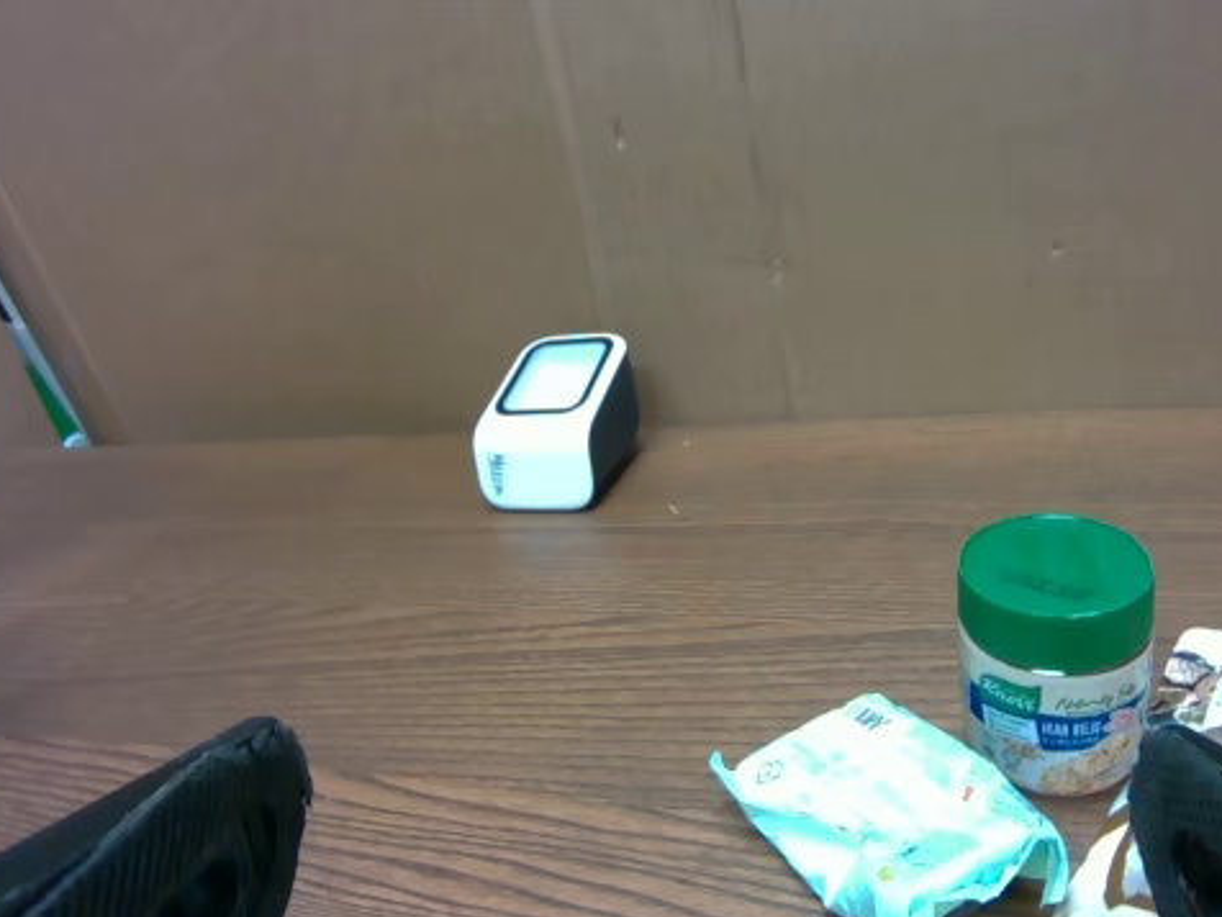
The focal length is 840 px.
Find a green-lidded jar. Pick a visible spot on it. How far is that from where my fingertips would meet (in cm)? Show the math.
Where the fingertips would meet: pixel (735, 764), depth ≈ 9.5 cm
Green-lidded jar: pixel (1056, 604), depth ≈ 27.4 cm
Forward = object depth - fingertip depth = 27.4 - 9.5 = 17.9 cm
Right of the fingertips ≈ 10.5 cm
Down from the fingertips ≈ 1.3 cm
Distance = sqrt(forward^2 + right^2 + down^2) = sqrt(17.9^2 + 10.5^2 + 1.3^2) = 20.8 cm
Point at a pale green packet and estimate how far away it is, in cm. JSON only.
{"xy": [889, 812], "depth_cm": 27.9}
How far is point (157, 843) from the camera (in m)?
0.069
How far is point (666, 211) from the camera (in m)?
0.612
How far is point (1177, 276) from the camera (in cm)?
53.6
